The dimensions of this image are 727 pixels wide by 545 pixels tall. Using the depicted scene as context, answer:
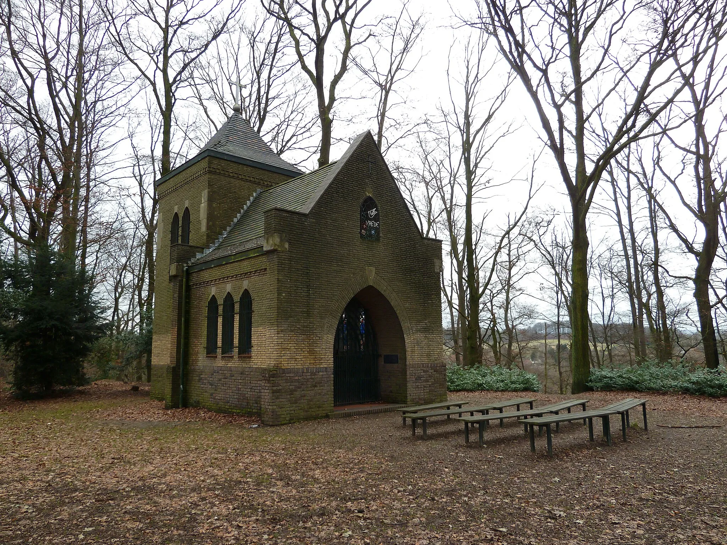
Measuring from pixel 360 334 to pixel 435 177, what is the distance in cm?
1495

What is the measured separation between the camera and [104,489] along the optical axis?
6.61m

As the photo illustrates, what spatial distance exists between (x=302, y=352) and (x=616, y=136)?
38.5ft

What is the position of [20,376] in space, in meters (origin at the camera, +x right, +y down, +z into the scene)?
(-12.02, 3.63, 17.59)

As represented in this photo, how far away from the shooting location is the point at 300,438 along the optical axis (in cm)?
1011

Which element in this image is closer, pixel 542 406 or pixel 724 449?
pixel 724 449

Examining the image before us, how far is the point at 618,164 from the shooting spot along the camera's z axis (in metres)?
24.5

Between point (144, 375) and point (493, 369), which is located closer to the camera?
point (493, 369)

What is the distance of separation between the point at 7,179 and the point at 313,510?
72.3 ft

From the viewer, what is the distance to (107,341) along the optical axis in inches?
957

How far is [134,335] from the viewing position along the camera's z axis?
2228 cm

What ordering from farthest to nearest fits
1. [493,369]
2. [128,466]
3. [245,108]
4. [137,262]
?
[137,262], [245,108], [493,369], [128,466]

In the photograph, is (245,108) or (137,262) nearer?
(245,108)

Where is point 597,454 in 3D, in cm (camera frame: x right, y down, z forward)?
(391, 303, 838)

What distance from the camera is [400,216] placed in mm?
15555

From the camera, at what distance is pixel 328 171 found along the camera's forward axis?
14789 millimetres

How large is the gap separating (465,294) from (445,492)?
2231cm

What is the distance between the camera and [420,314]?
1547 centimetres

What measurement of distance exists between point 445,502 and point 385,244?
966 centimetres

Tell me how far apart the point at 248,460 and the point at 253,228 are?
8.38 metres

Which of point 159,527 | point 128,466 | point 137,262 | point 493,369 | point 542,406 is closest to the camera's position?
point 159,527

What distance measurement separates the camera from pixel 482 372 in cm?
2062

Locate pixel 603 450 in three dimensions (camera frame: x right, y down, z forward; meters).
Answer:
(4.15, 3.08, 8.71)
